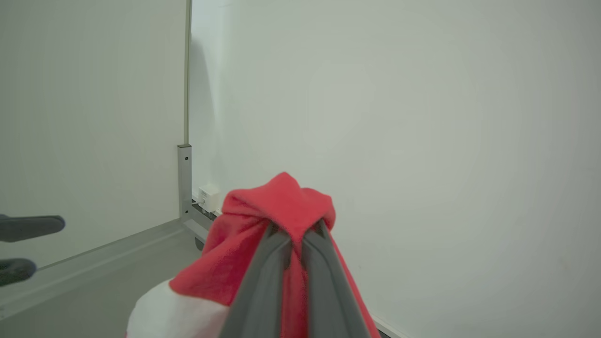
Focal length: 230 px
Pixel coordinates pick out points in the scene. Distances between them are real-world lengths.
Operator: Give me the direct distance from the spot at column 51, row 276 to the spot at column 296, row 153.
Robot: Close to 0.785 m.
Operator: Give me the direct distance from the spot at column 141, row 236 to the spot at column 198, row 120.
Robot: Close to 0.495 m.
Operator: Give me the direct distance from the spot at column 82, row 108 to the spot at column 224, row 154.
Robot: Close to 0.439 m.
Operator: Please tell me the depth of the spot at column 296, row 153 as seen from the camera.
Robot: Looks like 0.706 m.
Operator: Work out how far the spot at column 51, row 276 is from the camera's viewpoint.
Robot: Roughly 0.609 m from the viewpoint.
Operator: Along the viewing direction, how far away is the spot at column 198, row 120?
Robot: I'd estimate 0.949 m.
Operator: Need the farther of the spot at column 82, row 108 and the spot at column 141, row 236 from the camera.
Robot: The spot at column 141, row 236 is farther.
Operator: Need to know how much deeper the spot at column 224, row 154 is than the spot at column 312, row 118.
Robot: 0.262 m more distance.
